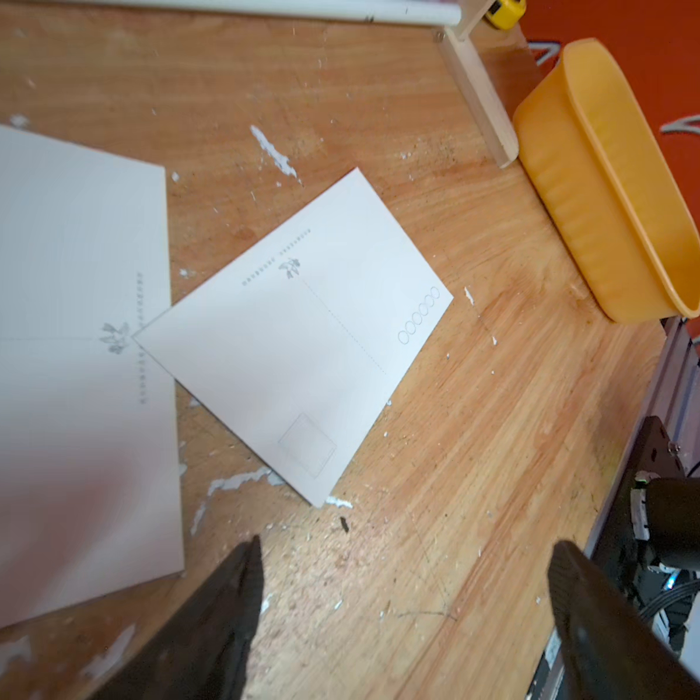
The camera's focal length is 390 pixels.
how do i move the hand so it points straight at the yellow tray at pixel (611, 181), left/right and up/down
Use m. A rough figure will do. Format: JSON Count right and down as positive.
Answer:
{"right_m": 0.16, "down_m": -0.05}
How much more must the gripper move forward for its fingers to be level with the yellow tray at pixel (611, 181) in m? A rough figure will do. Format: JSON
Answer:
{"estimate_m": 0.26}
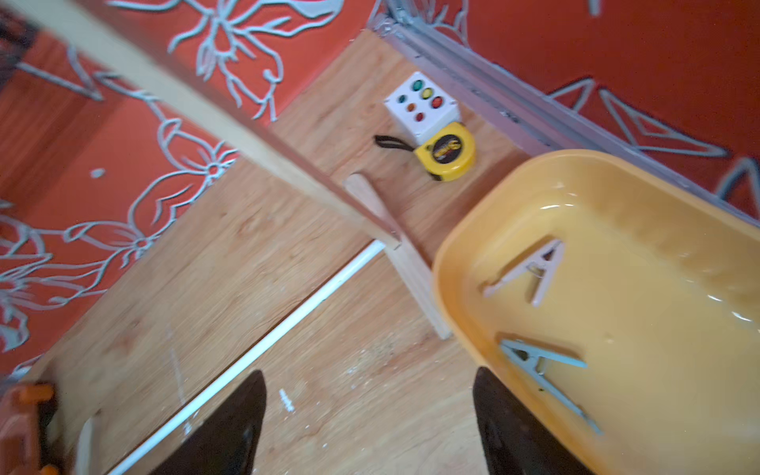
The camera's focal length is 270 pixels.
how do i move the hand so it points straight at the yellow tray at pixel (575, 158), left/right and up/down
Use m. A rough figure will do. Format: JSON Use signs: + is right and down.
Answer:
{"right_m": 0.15, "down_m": -0.04}
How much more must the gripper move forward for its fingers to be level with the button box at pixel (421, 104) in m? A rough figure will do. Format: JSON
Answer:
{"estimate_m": 0.29}
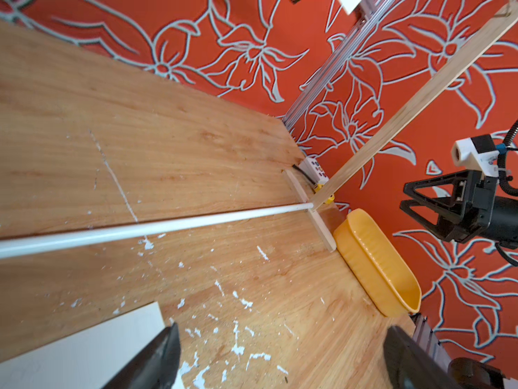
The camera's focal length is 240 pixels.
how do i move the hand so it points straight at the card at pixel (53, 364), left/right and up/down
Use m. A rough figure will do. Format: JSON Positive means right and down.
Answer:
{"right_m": -0.18, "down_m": 0.10}
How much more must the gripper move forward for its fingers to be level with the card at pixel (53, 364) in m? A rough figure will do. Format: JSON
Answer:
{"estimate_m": 0.05}
